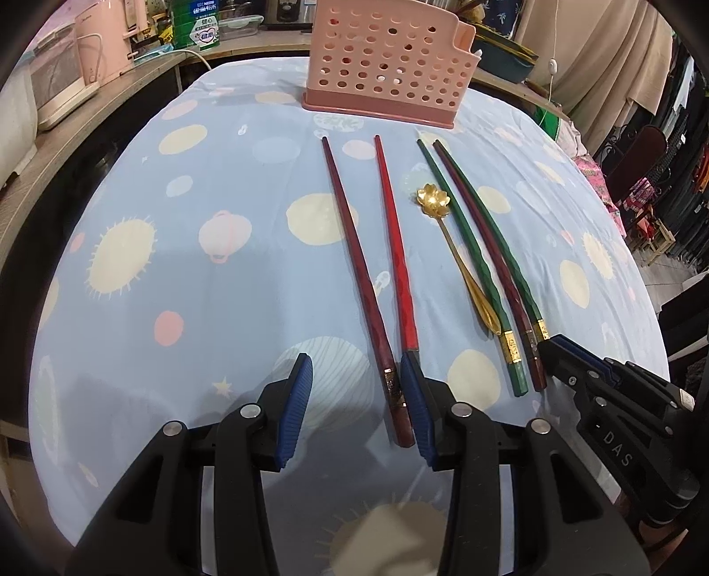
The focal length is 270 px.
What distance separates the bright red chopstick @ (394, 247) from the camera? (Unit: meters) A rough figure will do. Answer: Maybe 0.16m.
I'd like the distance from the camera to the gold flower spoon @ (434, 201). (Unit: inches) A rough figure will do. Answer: Roughly 7in from the viewpoint.
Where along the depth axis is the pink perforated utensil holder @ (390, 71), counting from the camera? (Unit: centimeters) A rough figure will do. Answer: 21cm or so.
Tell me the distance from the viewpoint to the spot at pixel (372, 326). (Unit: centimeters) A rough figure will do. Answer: 14cm.
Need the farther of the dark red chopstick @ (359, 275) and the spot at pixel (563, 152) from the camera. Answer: That's the spot at pixel (563, 152).
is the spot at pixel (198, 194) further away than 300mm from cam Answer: No
